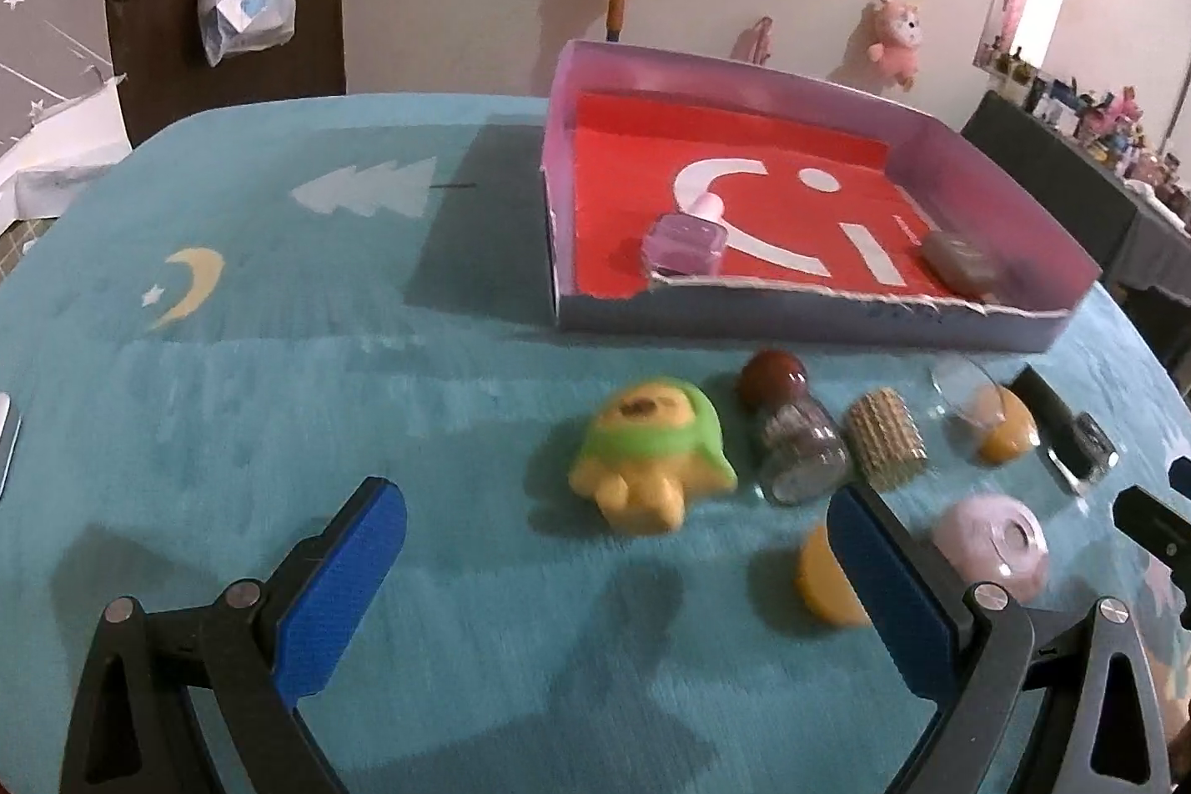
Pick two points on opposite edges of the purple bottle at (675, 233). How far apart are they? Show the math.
Real size ≈ 3.6 cm
Edges: (647, 233), (727, 235)
Apparent size = √((727 − 647)² + (235 − 233)²) = 80 px
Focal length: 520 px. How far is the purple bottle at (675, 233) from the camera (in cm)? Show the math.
Distance = focal length × real size ÷ apparent size = 520 × 3.6 ÷ 80 = 23.4 cm
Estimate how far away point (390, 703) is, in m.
0.098
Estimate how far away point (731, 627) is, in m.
0.127
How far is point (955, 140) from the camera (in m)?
0.327
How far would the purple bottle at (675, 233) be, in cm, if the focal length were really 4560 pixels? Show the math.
Distance = focal length × real size ÷ apparent size = 4560 × 3.6 ÷ 80 = 205.2 cm
